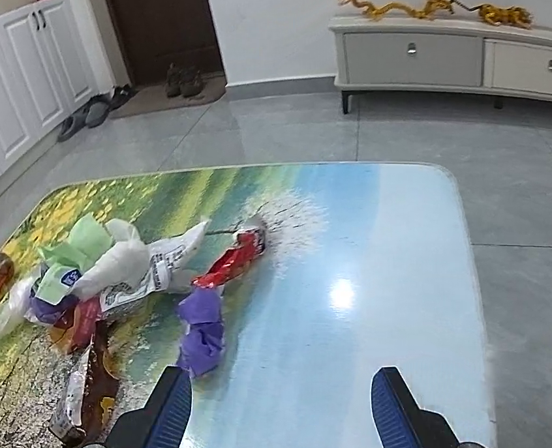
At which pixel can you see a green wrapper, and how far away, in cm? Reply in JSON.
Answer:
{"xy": [86, 240], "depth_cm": 34.5}

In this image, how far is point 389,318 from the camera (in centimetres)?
28.7

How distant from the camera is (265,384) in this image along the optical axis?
0.262 meters

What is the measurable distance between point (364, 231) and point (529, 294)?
70.6 centimetres

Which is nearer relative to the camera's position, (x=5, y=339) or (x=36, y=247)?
(x=5, y=339)

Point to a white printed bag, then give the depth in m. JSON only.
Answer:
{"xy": [156, 267], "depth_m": 0.313}

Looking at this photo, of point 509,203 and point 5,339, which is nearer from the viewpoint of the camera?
point 5,339

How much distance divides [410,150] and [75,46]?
91.02 inches

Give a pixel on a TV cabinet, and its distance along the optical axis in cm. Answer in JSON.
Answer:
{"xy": [503, 60], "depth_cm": 142.2}

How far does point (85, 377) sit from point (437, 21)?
178.8 cm

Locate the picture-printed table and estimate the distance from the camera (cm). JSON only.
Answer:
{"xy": [353, 315], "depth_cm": 29.5}

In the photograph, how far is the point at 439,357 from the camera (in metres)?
0.251

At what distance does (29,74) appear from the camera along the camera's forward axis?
6.502 ft

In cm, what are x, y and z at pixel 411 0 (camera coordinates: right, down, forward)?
(61.1, -105.4, 158.3)

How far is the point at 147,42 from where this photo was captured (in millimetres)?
2588

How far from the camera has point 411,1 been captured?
5.193 feet

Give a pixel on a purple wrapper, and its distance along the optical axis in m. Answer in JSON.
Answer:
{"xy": [201, 332], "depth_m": 0.277}

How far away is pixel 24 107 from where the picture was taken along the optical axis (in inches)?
77.78

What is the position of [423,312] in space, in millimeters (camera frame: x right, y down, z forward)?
(112, 65, 285)

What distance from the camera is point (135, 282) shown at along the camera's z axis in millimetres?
323

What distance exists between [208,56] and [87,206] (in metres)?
2.361

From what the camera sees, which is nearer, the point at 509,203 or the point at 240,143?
the point at 509,203

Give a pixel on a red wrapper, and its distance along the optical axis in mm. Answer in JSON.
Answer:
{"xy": [233, 264], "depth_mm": 327}
